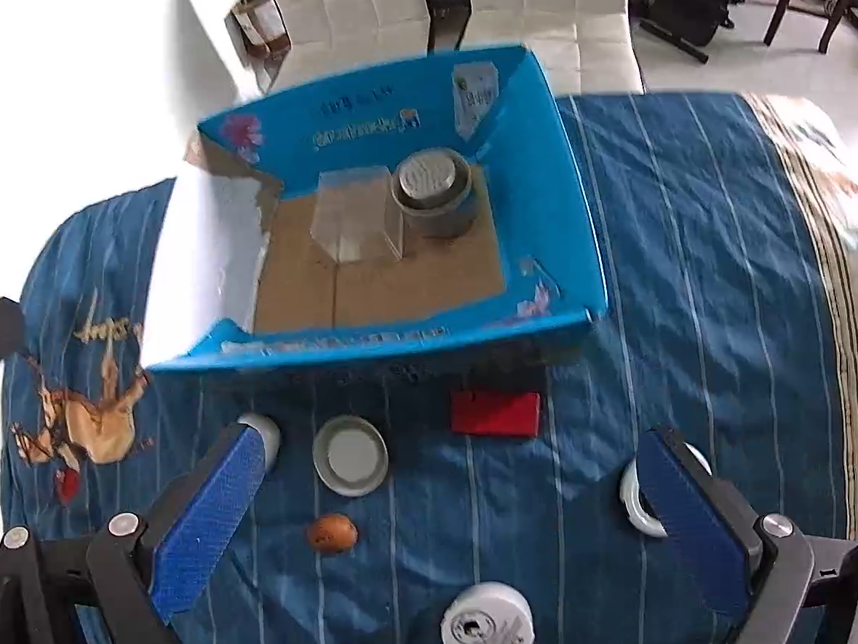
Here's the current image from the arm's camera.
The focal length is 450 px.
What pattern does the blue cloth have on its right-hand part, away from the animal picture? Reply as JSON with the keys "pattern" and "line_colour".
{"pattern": "thin stripes", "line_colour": "white"}
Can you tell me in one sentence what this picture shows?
Two gripper arms reach over a cloth-covered surface with an open box holding a couple of containers and several small items scattered in front of it.
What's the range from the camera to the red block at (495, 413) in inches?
13.1 inches
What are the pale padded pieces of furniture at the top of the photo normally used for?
Sitting on
